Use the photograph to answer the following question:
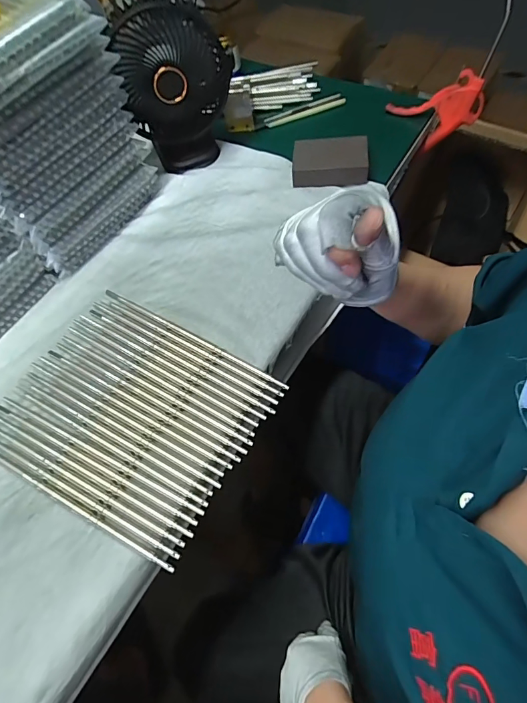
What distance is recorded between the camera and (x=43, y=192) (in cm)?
44.9

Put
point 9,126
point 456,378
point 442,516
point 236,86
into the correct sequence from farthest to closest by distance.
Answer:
point 236,86 > point 9,126 > point 456,378 > point 442,516

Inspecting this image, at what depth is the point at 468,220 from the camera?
2.273 feet

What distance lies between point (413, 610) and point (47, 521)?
32.6cm

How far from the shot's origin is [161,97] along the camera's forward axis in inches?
19.93

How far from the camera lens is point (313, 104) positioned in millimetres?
604

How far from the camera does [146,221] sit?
1.821ft

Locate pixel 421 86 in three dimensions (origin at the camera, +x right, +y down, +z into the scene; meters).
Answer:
(0.441, -0.735, 1.101)

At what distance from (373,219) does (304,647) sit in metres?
0.417

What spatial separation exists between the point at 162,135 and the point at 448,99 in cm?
38.3

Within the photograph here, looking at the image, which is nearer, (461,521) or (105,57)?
(461,521)

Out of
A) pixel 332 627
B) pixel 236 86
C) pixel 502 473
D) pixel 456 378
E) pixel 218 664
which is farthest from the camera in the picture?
pixel 236 86

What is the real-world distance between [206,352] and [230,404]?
70 mm

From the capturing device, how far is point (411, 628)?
0.733ft

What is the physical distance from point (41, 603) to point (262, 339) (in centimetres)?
31.3

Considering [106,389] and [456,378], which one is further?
[106,389]

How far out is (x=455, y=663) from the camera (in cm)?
19.9

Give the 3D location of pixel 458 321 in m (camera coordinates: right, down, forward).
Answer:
(0.180, -0.027, 0.355)

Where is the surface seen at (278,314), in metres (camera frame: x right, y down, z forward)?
(0.018, -0.041, 0.441)

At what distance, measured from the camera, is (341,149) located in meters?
0.503

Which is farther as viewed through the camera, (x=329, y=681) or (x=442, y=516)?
(x=329, y=681)

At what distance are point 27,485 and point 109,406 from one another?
105 millimetres

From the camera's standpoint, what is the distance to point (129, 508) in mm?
355
